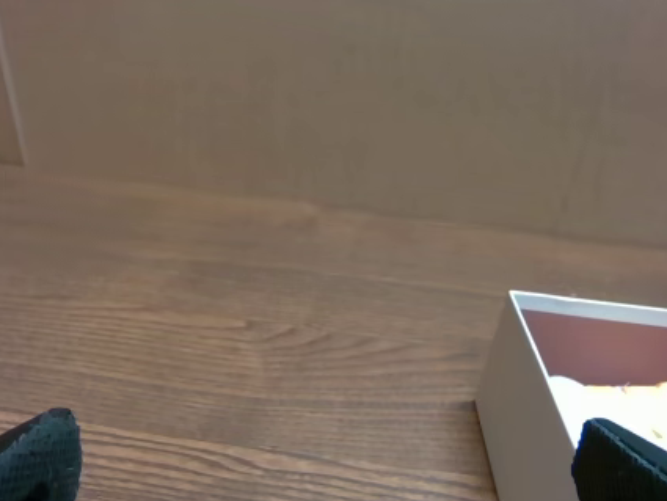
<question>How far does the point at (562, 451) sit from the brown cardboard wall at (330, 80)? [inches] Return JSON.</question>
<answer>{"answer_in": 17.5}</answer>
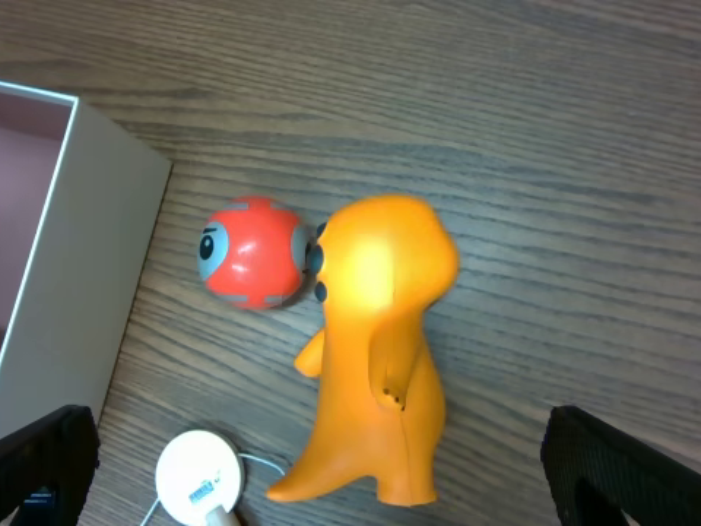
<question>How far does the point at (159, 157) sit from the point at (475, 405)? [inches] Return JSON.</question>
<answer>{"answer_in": 9.0}</answer>
